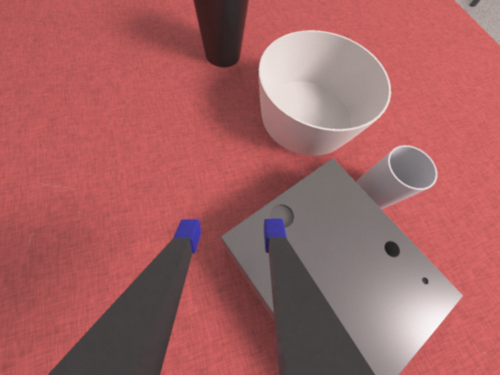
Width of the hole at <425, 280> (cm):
0.6
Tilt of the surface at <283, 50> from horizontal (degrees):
82
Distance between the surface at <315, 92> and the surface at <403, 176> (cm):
16.4
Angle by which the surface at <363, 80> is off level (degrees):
81
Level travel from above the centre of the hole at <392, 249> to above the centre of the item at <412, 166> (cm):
7.9
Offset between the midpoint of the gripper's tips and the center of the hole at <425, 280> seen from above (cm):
16.5
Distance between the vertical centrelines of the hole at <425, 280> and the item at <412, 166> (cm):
10.0
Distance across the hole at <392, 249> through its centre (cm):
1.4
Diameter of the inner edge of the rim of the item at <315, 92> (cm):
14.3
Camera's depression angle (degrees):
67
